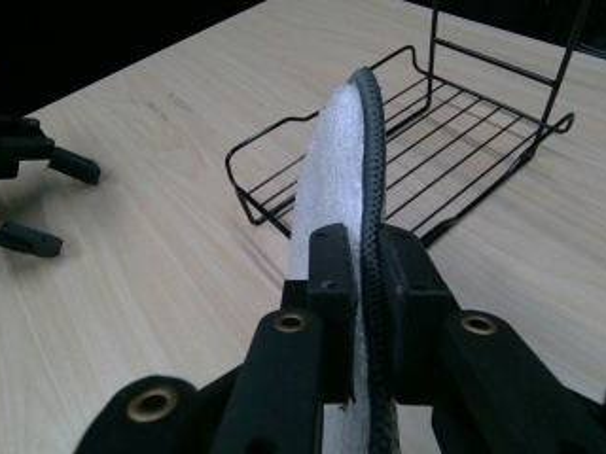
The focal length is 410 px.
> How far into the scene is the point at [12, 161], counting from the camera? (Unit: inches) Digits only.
14.2
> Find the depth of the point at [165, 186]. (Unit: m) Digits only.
0.373
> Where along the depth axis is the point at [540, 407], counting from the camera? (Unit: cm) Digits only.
5.0
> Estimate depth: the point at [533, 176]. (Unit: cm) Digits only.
30.1
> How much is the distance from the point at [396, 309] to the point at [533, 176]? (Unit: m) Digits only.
0.278
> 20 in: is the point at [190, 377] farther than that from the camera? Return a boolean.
false
